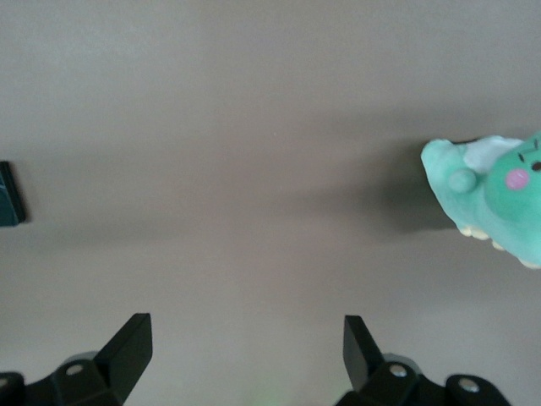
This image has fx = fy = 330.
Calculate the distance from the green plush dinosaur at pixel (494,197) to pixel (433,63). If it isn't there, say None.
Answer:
~174 millimeters.
